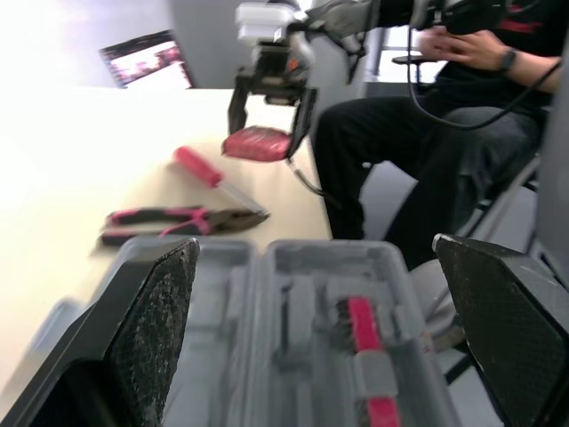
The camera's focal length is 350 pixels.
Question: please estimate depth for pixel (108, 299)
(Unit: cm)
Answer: About 6.4 centimetres

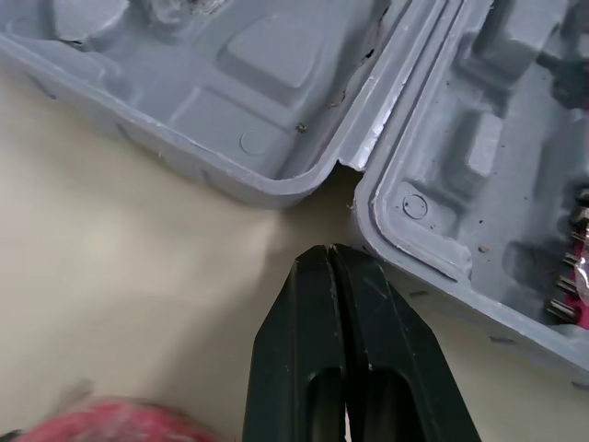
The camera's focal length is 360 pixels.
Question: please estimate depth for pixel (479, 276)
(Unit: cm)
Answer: About 10.3 centimetres

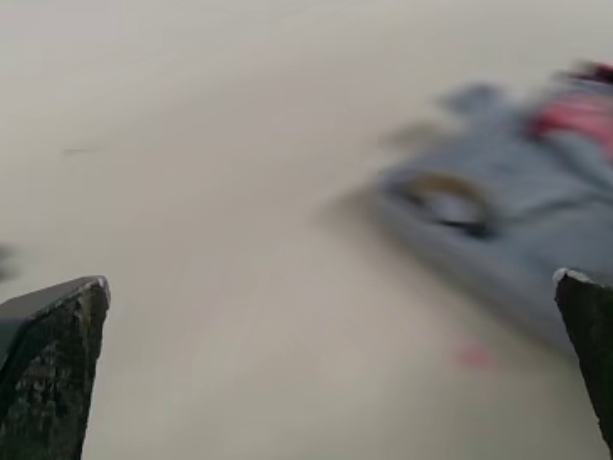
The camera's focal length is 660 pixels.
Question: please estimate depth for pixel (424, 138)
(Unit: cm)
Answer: About 36.7 centimetres

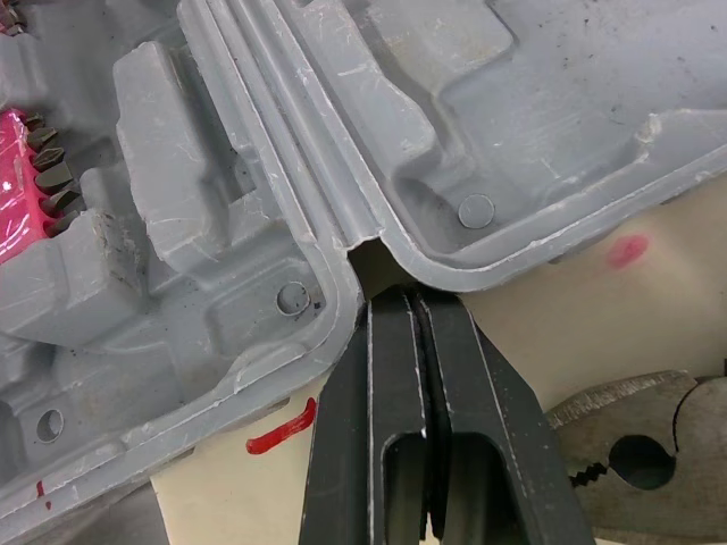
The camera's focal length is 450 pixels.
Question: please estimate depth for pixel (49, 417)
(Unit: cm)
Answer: About 11.4 centimetres

